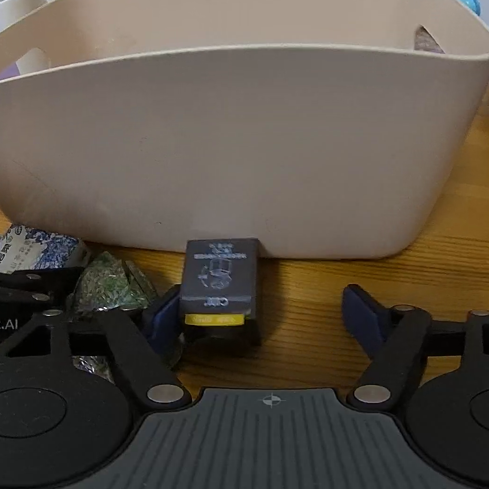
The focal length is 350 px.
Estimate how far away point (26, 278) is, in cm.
12.2
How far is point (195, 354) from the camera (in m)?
0.15
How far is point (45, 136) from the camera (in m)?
0.11
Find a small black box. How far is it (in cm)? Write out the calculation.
Pixel: (219, 276)
Opposite edges: (180, 292), (256, 291)
Span in the image = √((256 − 180)² + (292 − 291)²) = 76 px
Real span ≈ 3.0 cm
Depth = focal length × real span / span in the image = 350 × 3.0 / 76 = 13.8 cm
